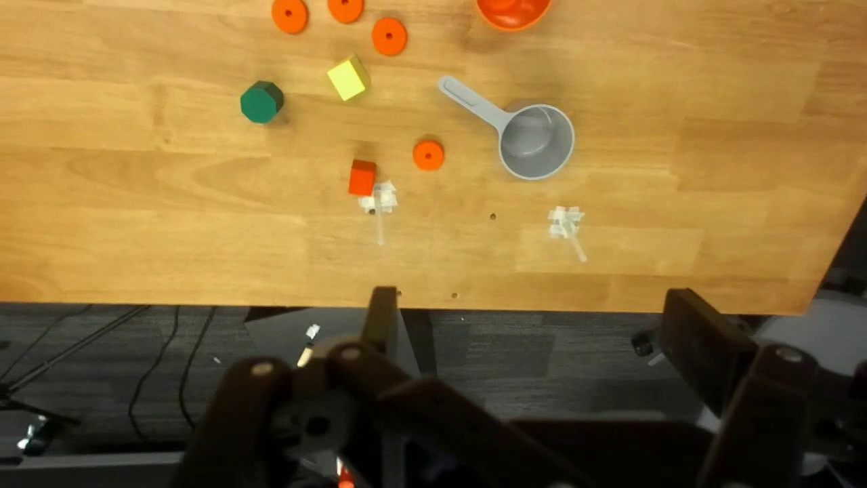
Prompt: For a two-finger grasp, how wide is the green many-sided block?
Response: 48 mm.

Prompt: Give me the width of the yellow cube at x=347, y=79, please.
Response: 38 mm.

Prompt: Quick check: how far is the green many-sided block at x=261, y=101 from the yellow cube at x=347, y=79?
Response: 94 mm.

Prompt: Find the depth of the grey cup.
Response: 608 mm.

